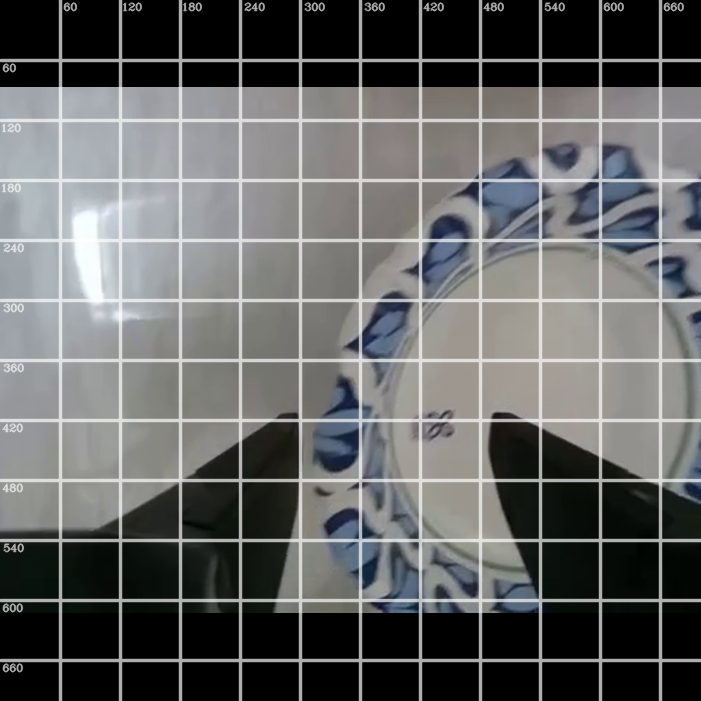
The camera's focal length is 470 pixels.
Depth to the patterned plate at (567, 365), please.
17.8 cm
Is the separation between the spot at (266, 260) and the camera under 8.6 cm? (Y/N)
N
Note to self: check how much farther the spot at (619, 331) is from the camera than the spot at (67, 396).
3.3 cm
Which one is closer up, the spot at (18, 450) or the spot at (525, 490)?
the spot at (525, 490)
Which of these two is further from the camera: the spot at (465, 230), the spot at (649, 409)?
the spot at (649, 409)
